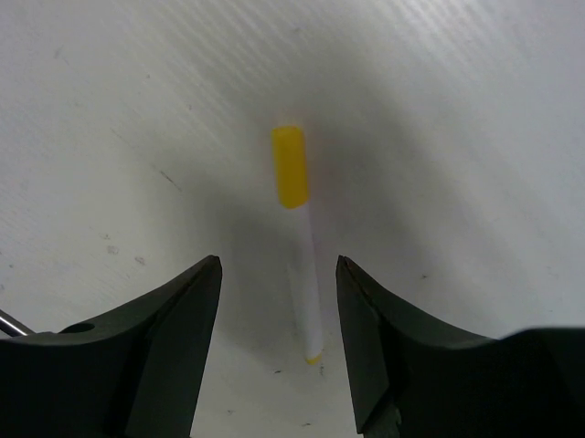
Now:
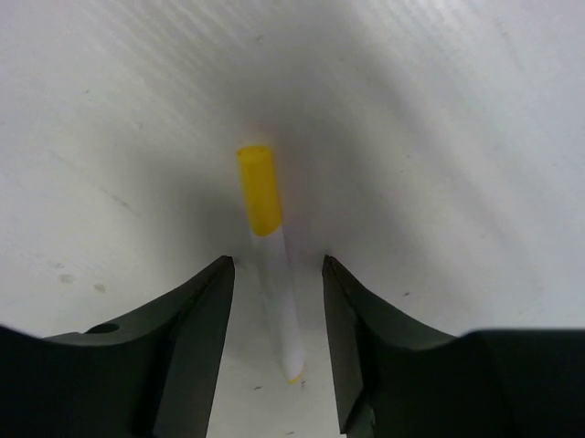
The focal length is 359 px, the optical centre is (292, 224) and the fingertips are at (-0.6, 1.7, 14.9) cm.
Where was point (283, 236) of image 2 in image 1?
[309, 216]
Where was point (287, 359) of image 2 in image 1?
[308, 339]
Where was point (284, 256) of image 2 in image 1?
[309, 235]
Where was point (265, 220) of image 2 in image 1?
[293, 194]
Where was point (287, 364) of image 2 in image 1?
[308, 345]
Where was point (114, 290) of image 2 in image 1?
[153, 263]
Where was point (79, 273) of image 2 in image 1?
[124, 245]
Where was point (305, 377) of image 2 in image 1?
[324, 362]
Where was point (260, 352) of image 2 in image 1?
[281, 334]
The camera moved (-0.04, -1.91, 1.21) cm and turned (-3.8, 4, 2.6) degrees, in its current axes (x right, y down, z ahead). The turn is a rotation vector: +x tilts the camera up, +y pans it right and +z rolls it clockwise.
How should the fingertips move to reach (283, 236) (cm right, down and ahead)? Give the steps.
Same point in image 1: (309, 216)
Lens distortion: small
Without the rotation = (309, 216) rotated by (3.8, -4, -2.6) degrees = (283, 192)
Disparity in y = 192 - 236 = -44 px
Pixels from centre = 192 - 224 = -32 px
Depth = (focal length * move down - pixels from centre * move ahead) / disparity = (359 * (-1.91) - (-32) * 1.21) / (-44) = (-685.69 - (-38.72)) / (-44) = -646.97 / (-44) = 14.7 cm
Right of the camera = (x - centre x) * depth / focal length = (283 - 292) * 14.7 / 359 = -0.4 cm
Down from the camera = (y - centre y) * depth / focal length = (236 - 224) * 14.7 / 359 = 0.5 cm
Offset = (right, down, depth) - fingertips = (-0.4, 0.5, 14.7) - (-0.6, 1.7, 14.9) = (0.2, -1.2, -0.2) cm
Between the fingers? maybe
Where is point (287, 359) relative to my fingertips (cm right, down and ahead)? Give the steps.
Same point in image 1: (308, 339)
Lens distortion: small
Without the rotation = (308, 339) rotated by (3.8, -4, -2.6) degrees = (287, 313)
Disparity in y = 313 - 359 = -46 px
Pixels from centre = 313 - 224 = 89 px
Depth = (focal length * move down - pixels from centre * move ahead) / disparity = (359 * (-1.91) - 89 * 1.21) / (-46) = (-685.69 - 107.69) / (-46) = -793.38 / (-46) = 17.2 cm
Right of the camera = (x - centre x) * depth / focal length = (287 - 292) * 17.2 / 359 = -0.2 cm
Down from the camera = (y - centre y) * depth / focal length = (359 - 224) * 17.2 / 359 = 6.5 cm
Offset = (right, down, depth) - fingertips = (-0.2, 6.5, 17.2) - (-0.6, 1.7, 14.9) = (0.4, 4.8, 2.3) cm
Between the fingers? no
